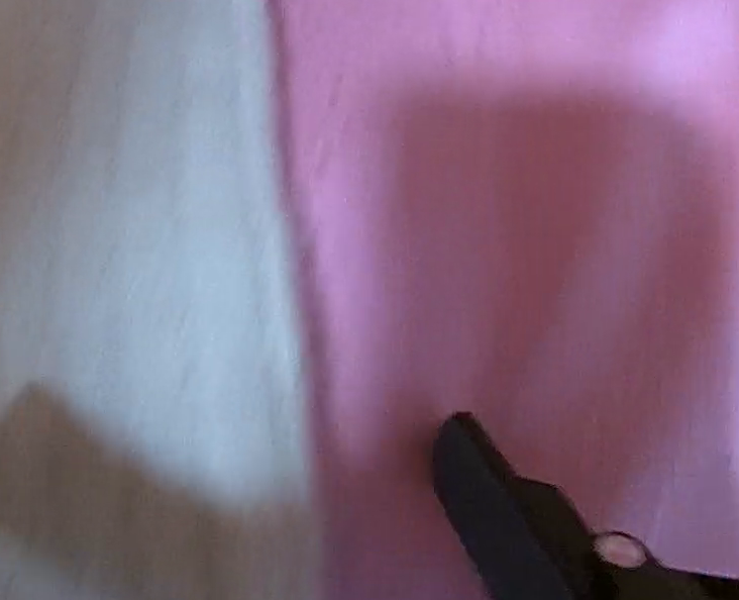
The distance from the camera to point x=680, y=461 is 13.1 cm.
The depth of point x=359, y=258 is 15.3 cm.
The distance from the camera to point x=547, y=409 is 13.7 cm.
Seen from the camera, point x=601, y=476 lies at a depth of 13.0 cm.
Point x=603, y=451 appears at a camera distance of 13.2 cm.
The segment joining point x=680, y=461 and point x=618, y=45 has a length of 12.0 cm.
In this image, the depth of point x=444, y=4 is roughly 18.7 cm.
